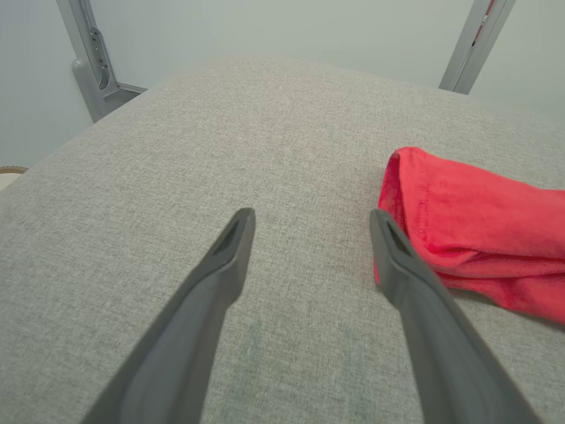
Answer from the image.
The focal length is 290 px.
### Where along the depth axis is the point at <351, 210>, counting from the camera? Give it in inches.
7.8

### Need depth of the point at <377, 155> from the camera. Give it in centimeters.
24.1

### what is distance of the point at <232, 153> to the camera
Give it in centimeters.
23.7

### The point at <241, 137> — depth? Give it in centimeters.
25.3

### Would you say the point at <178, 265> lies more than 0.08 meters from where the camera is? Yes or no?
Yes

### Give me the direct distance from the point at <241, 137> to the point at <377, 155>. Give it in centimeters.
12.0

